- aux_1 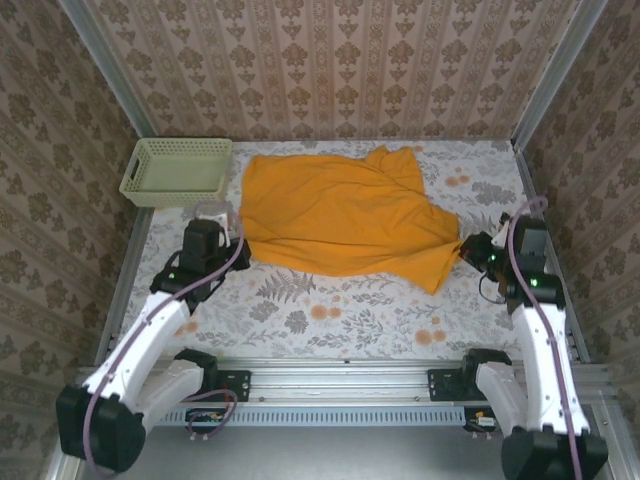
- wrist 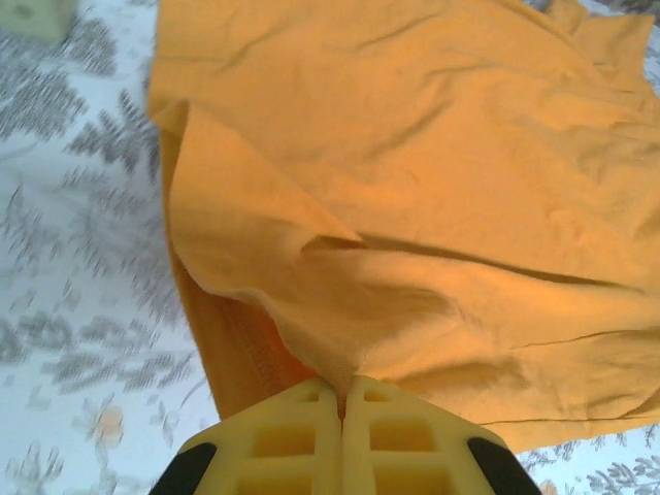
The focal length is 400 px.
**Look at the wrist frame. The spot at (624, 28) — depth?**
Approximately 48.6 centimetres.

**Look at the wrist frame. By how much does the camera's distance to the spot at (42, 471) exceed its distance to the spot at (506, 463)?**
Approximately 12.9 centimetres.

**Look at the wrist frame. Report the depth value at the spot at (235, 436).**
Approximately 6.6 centimetres.

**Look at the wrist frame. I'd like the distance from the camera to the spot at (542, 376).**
Approximately 27.6 centimetres.

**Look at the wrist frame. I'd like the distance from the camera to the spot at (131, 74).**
Approximately 26.4 centimetres.

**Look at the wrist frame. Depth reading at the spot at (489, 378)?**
Approximately 25.2 centimetres.

